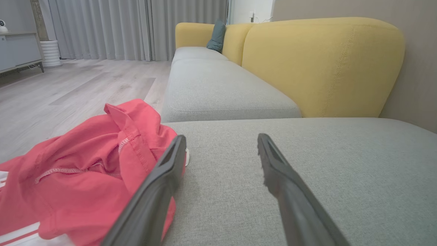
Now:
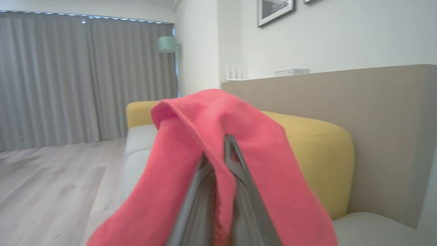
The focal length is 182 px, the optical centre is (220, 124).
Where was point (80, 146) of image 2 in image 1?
[134, 62]
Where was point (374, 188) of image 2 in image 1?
[414, 100]
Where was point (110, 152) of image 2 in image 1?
[158, 69]
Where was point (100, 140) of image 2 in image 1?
[151, 60]
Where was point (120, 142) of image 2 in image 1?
[168, 63]
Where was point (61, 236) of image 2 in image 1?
hidden
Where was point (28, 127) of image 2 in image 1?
[92, 39]
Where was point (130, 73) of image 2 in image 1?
out of view
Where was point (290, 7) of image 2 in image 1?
out of view
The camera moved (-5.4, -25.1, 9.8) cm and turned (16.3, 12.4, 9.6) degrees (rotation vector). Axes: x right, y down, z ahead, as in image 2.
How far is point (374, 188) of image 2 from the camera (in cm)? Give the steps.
In image 1: (414, 100)
Lens distortion: too large to triangulate
Estimated depth ≈ 70.7 cm
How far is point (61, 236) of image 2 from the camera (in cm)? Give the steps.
In image 1: hidden, so can't triangulate
Estimated depth ≈ 101.8 cm
